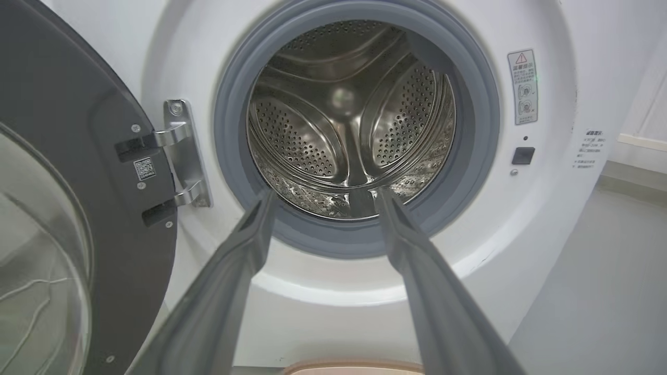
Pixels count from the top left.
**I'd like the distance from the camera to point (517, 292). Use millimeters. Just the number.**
397

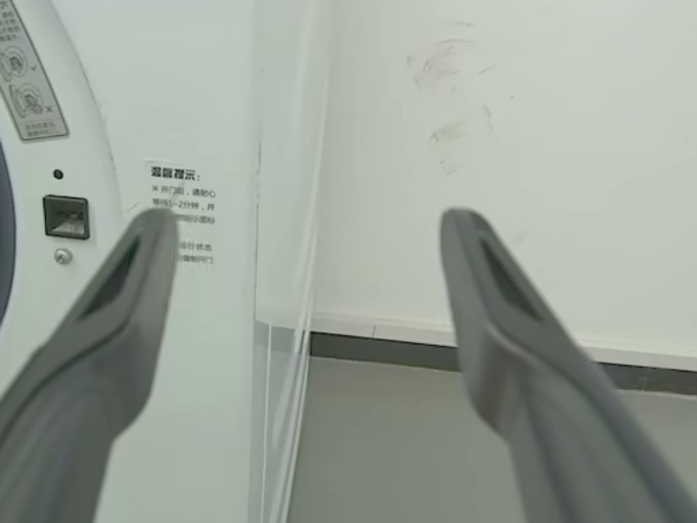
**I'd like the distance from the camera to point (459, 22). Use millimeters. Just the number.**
841

